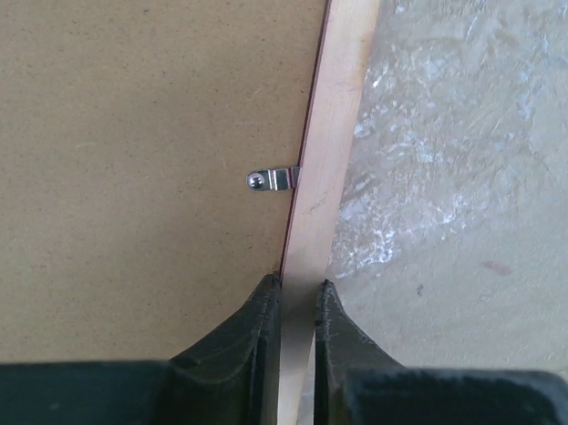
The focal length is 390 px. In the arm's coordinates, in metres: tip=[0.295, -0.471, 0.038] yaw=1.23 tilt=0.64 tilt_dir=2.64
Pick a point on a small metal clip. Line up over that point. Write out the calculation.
Small metal clip: at (274, 179)
Going straight down, the gripper lands at: (299, 278)
Gap right in the picture: about -0.010 m
Gap up in the picture: about 0.039 m
Picture right, in the arm's axes = (cos(yaw), sin(yaw)) = (cos(1.23), sin(1.23)) = (0.334, 0.942)
Picture up, in the arm's axes = (-sin(yaw), cos(yaw)) = (-0.942, 0.334)
Move = gap right * picture right + gap up * picture up = -0.010 * (0.334, 0.942) + 0.039 * (-0.942, 0.334) = (-0.040, 0.004) m
New position = tip + move = (0.295, -0.471) + (-0.040, 0.004) = (0.255, -0.467) m
Length of the move = sqrt((-0.040)^2 + 0.004^2) = 0.040 m
Lined up before moving (within 0.02 m)? 0.040 >= 0.02, so no
